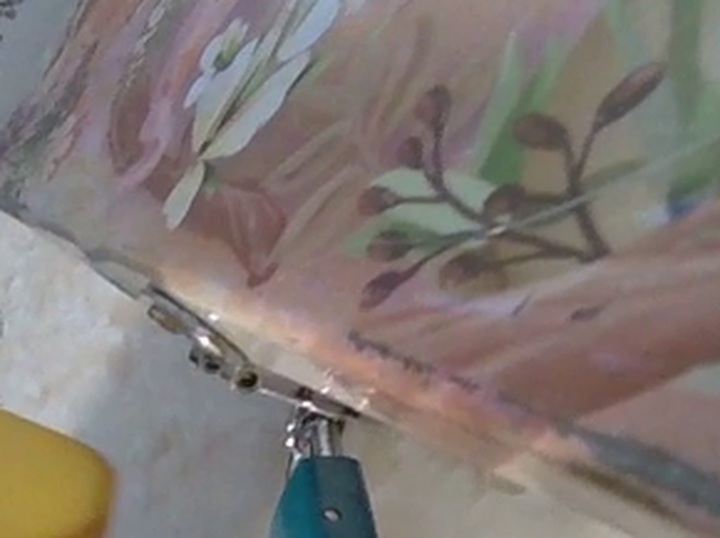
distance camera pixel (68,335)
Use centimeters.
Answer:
About 39.8 cm
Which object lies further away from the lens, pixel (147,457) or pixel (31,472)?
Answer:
Pixel (147,457)
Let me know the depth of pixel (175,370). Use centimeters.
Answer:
About 30.1 cm
